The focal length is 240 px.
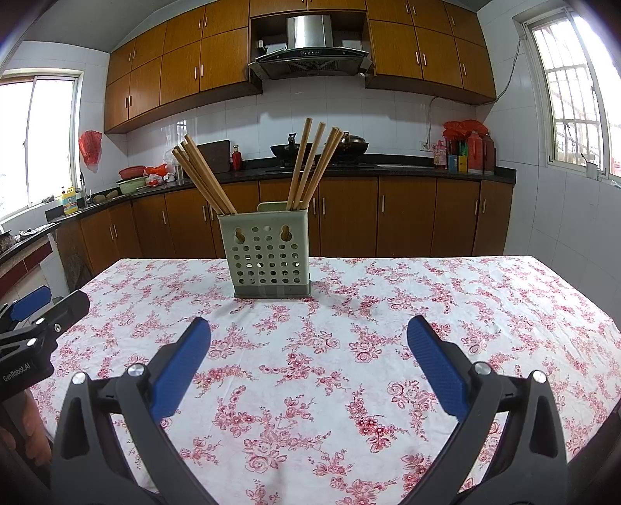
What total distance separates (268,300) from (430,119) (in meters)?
2.110

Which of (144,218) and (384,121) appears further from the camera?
(384,121)

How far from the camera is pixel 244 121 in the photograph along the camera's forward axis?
177.0 cm

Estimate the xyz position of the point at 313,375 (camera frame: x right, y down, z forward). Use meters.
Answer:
(0.005, 0.129, 0.231)

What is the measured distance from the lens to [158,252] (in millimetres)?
1650

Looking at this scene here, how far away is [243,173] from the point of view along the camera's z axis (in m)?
1.598

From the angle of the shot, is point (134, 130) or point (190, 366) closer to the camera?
point (190, 366)

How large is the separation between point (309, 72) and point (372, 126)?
695mm

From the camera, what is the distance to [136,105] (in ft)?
4.484

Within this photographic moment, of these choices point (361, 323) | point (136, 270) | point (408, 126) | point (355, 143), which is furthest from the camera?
point (408, 126)

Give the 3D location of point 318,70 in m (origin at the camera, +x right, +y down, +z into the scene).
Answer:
(0.070, -1.434, 1.468)

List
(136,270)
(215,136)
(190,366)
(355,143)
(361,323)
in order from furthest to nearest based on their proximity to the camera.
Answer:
(215,136)
(355,143)
(136,270)
(361,323)
(190,366)

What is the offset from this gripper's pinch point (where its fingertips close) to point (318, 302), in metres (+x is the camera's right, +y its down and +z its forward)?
(0.012, 0.038, 0.232)

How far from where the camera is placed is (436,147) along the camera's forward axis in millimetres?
1679

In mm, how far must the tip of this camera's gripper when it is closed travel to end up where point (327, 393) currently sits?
130

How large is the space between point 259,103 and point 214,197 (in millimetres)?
1869

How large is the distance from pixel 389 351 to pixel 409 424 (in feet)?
0.332

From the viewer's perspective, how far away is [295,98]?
5.509 ft

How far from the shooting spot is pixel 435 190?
136.9 centimetres

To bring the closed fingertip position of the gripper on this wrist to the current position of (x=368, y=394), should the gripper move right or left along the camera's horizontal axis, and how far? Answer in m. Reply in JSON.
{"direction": "right", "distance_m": 0.058}

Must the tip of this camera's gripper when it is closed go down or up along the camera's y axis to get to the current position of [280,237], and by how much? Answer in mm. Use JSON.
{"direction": "up", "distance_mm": 59}

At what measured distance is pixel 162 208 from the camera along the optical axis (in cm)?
150.6

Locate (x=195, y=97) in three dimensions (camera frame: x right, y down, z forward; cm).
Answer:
(-91.4, -125.1, 145.5)

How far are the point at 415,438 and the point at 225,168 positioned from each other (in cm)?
210.6

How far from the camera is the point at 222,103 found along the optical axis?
1710 mm

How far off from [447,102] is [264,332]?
91.89 inches

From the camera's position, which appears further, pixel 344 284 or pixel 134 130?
pixel 134 130
